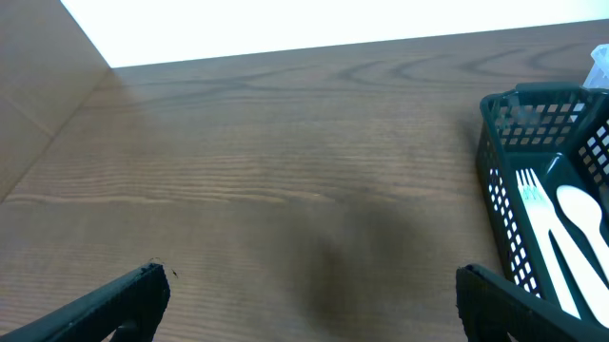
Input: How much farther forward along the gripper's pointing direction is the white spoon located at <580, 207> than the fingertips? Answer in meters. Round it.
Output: The white spoon located at <580, 207> is 0.20m ahead.
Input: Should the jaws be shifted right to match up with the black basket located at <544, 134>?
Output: yes
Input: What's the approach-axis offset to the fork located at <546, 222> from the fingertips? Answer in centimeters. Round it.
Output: Close to 19cm.
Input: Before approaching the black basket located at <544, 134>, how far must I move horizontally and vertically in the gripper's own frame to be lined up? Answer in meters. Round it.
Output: Shift 0.27m to the right and 0.04m down.
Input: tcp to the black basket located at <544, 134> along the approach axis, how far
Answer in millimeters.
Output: 263mm.
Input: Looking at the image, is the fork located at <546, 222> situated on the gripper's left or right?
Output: For the fork located at <546, 222>, it's right.
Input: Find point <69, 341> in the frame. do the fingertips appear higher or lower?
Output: The fingertips are higher in the frame.
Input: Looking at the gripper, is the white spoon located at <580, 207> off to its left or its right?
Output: The answer is right.
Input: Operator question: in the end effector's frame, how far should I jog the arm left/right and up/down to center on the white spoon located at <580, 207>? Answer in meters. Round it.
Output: It's 0.29m to the right and 0.10m down in the gripper's frame.
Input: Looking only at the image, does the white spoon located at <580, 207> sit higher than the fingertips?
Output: Yes.
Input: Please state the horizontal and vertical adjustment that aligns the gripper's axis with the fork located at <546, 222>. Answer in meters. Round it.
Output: To center the fork located at <546, 222> on the tool axis, the gripper moves 0.25m to the right and 0.11m down.
